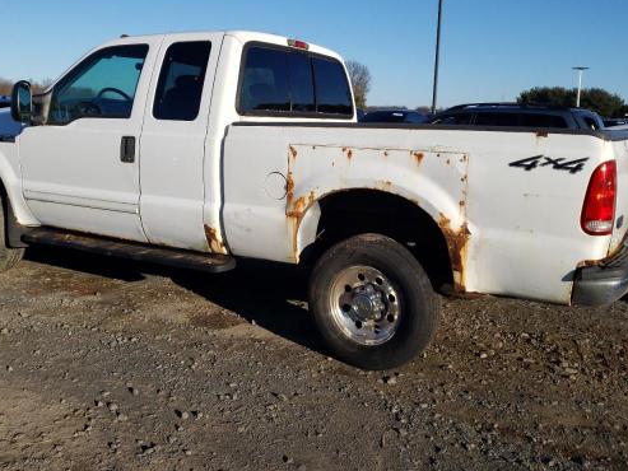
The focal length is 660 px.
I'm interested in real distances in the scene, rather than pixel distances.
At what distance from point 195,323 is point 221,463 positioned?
201 centimetres

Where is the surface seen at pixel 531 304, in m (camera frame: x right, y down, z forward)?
(1.90, 0.60, 5.84)

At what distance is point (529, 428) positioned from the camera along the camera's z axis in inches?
142

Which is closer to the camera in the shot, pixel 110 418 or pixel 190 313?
pixel 110 418

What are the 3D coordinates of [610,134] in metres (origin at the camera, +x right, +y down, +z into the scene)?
(1.64, -0.56, 3.66)

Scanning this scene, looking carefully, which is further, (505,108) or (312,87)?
(505,108)

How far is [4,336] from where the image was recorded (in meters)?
4.65

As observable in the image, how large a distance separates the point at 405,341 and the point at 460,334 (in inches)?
42.9

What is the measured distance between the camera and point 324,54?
5898 mm

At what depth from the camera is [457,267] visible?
12.9ft

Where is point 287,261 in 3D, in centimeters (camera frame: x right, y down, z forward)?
(-18, 18, 455)

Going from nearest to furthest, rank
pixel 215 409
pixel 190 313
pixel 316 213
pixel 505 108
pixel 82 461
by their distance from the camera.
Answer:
pixel 82 461, pixel 215 409, pixel 316 213, pixel 190 313, pixel 505 108

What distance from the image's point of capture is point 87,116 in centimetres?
530

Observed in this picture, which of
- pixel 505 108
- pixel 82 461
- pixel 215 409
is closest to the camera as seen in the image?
pixel 82 461

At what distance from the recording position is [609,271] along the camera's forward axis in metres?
3.67

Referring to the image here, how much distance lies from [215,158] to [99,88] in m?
1.49

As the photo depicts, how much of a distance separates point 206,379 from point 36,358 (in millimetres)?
1174

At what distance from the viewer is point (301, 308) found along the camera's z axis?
558cm

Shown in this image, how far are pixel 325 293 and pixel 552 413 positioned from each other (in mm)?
1511

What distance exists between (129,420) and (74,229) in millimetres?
2491

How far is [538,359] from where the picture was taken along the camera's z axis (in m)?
4.61

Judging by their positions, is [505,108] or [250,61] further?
[505,108]

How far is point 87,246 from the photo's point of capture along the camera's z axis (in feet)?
17.5
